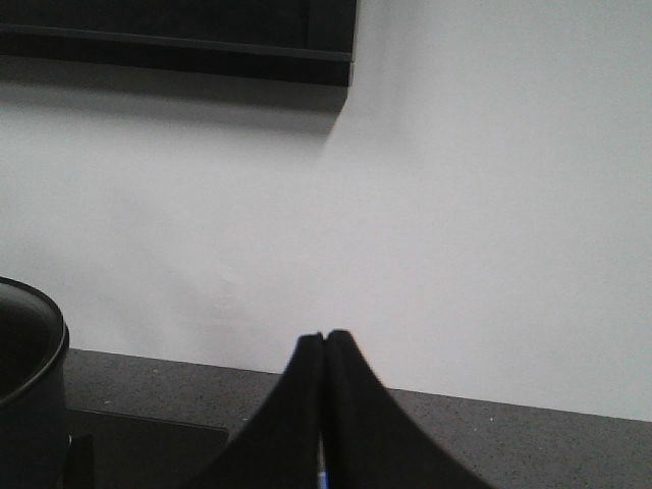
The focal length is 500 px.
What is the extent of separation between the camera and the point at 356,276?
532 millimetres

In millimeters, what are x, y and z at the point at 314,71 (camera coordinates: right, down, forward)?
(-13, -134, 414)

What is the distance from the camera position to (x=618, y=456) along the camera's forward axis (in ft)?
1.54

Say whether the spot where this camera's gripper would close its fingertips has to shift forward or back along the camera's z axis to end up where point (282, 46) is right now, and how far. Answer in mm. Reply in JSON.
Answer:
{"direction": "forward", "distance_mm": 302}

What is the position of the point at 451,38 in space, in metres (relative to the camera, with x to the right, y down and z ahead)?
(0.112, -0.180, 0.463)

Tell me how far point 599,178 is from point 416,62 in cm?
21.2

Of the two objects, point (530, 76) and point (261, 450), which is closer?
point (261, 450)

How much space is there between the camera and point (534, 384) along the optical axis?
1.817ft

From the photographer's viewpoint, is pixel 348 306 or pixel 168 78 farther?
pixel 348 306

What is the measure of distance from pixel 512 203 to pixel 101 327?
465mm

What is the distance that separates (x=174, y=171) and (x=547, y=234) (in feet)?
1.26

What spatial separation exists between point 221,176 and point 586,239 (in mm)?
375

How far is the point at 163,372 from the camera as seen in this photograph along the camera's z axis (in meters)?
0.53

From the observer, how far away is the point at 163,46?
16.37 inches

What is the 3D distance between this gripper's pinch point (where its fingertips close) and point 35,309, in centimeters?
29.2

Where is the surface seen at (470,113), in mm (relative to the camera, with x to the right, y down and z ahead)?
(135, -116, 481)

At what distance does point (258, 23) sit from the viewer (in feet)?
1.40

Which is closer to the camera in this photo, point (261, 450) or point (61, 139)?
point (261, 450)

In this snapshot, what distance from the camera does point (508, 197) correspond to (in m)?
0.50

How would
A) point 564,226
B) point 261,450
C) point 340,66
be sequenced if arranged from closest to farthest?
point 261,450 → point 340,66 → point 564,226

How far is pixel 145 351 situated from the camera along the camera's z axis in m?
0.57

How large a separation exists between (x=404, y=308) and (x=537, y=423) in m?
0.17

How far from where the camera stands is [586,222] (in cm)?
50.3

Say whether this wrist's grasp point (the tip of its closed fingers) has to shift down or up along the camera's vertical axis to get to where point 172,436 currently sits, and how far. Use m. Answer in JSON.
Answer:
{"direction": "down", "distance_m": 0.144}

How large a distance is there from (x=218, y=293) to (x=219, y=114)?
0.626ft

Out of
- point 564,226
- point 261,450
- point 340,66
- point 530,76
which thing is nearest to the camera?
point 261,450

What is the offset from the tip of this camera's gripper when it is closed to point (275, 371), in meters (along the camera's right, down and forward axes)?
(-0.062, 0.124, 0.450)
